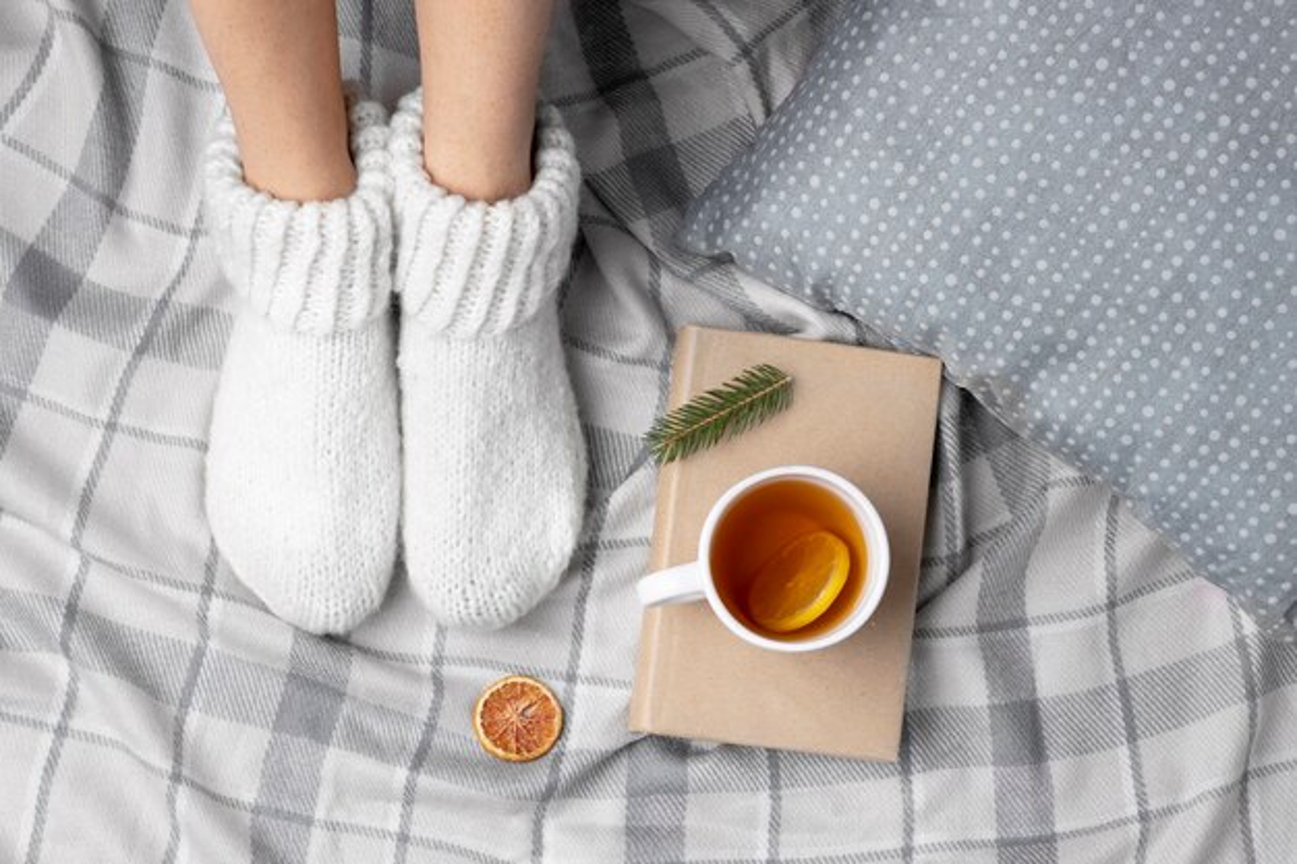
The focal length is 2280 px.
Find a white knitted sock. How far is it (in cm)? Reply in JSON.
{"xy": [309, 388], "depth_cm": 110.6}
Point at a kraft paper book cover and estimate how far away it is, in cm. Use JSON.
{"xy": [842, 440], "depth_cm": 116.2}
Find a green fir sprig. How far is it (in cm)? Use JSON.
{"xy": [722, 413], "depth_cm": 114.4}
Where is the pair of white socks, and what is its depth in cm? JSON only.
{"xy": [392, 390], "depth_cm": 113.7}
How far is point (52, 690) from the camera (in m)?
1.14
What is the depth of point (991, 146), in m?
1.09
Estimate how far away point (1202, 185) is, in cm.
106.8
